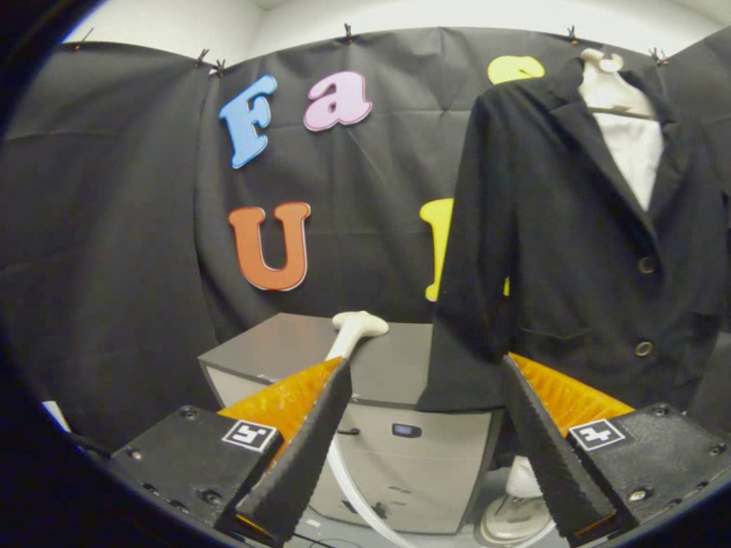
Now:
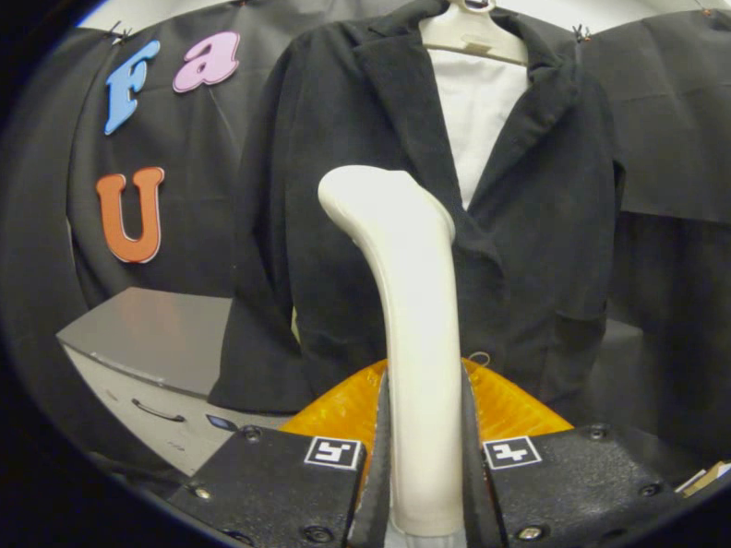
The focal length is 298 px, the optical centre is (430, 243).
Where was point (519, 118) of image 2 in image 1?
[665, 169]
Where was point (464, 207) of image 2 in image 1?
[642, 240]
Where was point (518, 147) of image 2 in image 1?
[667, 192]
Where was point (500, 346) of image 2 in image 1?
[657, 337]
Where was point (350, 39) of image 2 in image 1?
[536, 103]
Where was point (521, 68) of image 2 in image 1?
[655, 124]
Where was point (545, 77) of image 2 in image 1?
[674, 132]
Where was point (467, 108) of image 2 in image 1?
[628, 162]
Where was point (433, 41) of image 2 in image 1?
[592, 104]
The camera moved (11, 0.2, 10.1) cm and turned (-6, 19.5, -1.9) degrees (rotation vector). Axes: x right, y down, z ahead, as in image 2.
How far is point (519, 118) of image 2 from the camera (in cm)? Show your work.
In image 1: (665, 169)
Lens distortion: too large to triangulate
Depth ≈ 24.9 cm
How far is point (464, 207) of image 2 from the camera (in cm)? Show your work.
In image 1: (642, 240)
Lens distortion: too large to triangulate
Depth ≈ 25.8 cm
